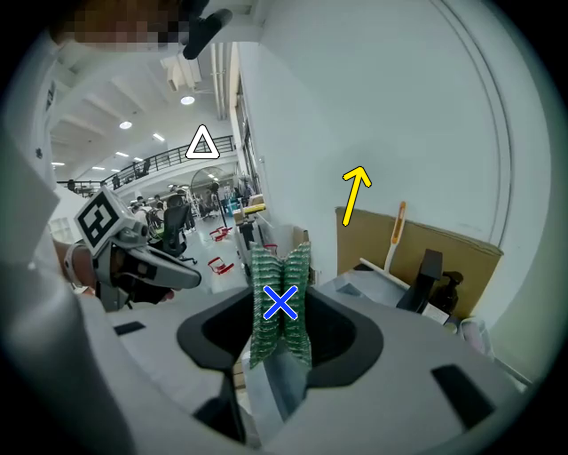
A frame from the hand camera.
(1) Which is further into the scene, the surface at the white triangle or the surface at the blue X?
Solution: surface at the white triangle
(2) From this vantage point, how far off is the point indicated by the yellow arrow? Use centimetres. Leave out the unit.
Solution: 44.7
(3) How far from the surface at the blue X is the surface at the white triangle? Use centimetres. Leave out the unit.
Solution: 535.8
